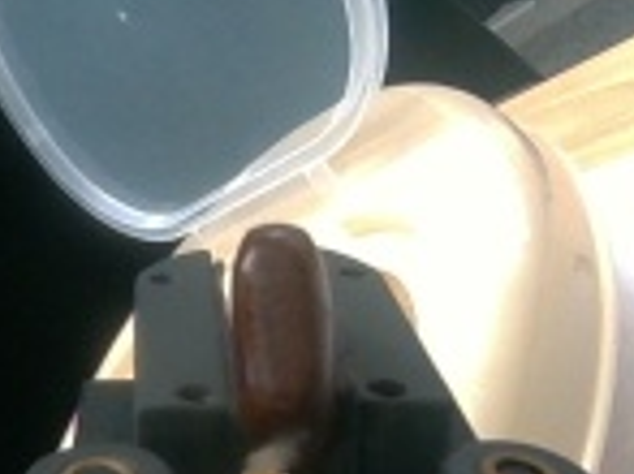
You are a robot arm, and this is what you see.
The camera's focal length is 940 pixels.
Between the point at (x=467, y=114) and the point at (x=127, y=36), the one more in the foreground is the point at (x=467, y=114).
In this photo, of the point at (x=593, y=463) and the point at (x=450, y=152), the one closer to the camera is the point at (x=593, y=463).
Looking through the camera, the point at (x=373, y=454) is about 80 mm away.
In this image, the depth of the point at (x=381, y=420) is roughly 80 mm.
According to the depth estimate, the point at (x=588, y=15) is 1903 mm from the camera.
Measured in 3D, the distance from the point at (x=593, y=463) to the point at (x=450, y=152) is 72 mm.
